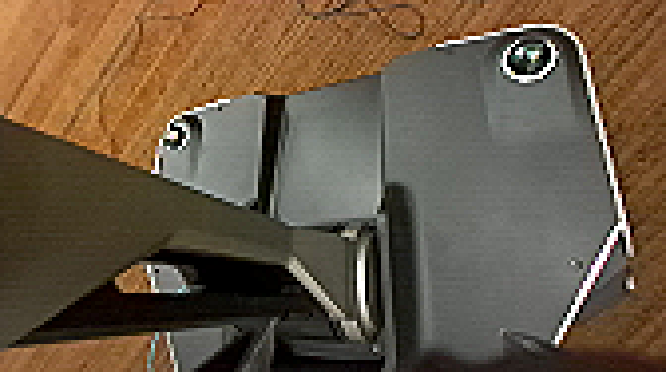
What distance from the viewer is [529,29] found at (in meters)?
0.417

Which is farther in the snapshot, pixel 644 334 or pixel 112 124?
pixel 112 124

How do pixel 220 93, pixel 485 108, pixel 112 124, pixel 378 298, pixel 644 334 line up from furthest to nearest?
pixel 112 124, pixel 220 93, pixel 644 334, pixel 485 108, pixel 378 298

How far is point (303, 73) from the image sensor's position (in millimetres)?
880

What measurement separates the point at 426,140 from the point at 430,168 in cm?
3.7

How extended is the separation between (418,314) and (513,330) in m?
0.090

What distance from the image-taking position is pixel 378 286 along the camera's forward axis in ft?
1.212

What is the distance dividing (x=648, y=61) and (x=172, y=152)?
787 millimetres

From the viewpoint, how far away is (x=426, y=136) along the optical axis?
43.7 centimetres

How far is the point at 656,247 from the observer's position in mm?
543

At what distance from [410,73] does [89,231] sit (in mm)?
417

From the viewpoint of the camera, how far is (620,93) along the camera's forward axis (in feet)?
1.857

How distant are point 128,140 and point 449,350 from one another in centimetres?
110.6

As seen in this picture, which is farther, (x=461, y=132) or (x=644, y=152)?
(x=644, y=152)

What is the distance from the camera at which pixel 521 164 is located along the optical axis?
39.1cm

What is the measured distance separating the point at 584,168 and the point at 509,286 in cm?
14.6

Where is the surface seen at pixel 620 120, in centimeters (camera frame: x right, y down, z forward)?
(45.4, -10.3, 56.3)

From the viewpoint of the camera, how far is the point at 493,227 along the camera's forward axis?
38.3 cm

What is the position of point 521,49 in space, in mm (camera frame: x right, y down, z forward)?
(216, -157, 409)

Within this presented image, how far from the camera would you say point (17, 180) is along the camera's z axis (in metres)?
0.124

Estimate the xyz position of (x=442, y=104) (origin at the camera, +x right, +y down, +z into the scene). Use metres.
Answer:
(0.135, -0.100, 0.441)

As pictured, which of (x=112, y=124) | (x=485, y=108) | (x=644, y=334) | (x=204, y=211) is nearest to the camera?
(x=204, y=211)

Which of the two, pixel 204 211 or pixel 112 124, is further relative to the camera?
pixel 112 124
